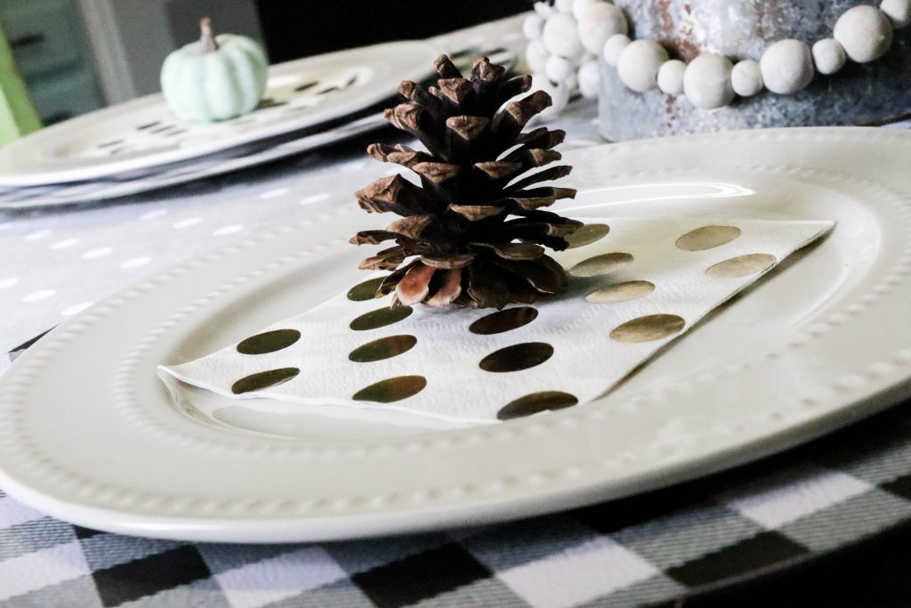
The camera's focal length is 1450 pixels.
Hey, which is nearer the camera, the mint green pumpkin or the gold polka dot napkin at pixel [508, 341]?
[1] the mint green pumpkin
[2] the gold polka dot napkin
2
Width of the pine cone please.
[1] 134 millimeters
[2] 89 millimeters
[3] 39 millimeters
[4] 59 millimeters
4
Determine whether the wooden bead at pixel [864, 33] is narrower than 7.8 millimeters.
[1] Yes
[2] No
2
Would the mint green pumpkin go between two walls 80 millimeters apart?
[1] Yes
[2] No
1
Compute the depth of the pine cone in camera coordinates.
[1] 401 millimeters
[2] 194 millimeters
1
